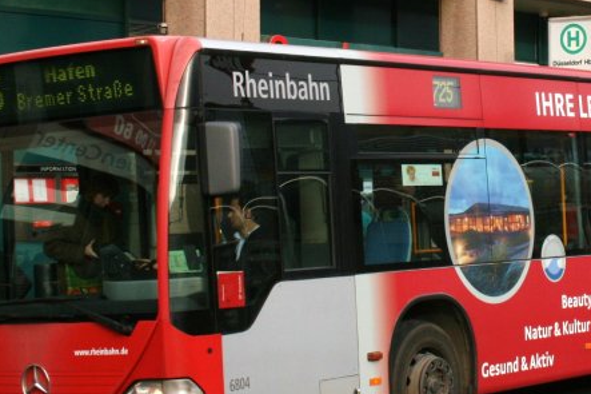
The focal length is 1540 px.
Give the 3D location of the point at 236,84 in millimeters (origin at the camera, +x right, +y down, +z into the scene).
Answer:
(-385, -738, 10174)

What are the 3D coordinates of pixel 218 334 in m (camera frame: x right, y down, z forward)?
(-0.48, 0.86, 9.79)

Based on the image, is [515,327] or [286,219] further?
[515,327]

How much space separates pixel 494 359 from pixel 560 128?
2247 millimetres

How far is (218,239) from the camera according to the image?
9.81m

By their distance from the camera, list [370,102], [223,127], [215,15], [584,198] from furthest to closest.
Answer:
[215,15], [584,198], [370,102], [223,127]

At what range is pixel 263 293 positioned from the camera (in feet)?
33.3

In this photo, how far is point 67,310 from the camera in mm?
9987

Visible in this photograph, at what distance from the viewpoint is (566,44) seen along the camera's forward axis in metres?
22.2

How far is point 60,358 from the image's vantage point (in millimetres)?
10026

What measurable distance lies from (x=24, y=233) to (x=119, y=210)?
0.78 metres

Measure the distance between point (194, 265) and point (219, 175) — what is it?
2.33ft

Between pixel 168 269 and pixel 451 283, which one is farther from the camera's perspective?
pixel 451 283

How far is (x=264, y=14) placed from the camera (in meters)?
22.3

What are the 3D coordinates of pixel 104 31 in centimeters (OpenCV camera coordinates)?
(-248, -216, 2028)

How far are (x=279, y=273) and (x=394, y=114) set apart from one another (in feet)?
5.91

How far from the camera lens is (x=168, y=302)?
31.7 ft

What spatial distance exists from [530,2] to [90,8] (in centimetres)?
865

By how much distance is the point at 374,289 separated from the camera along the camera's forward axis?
36.4ft

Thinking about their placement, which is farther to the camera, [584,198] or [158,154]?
[584,198]

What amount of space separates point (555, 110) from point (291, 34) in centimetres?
995

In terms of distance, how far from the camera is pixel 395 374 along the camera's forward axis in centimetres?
1122

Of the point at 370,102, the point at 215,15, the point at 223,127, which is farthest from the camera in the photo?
the point at 215,15
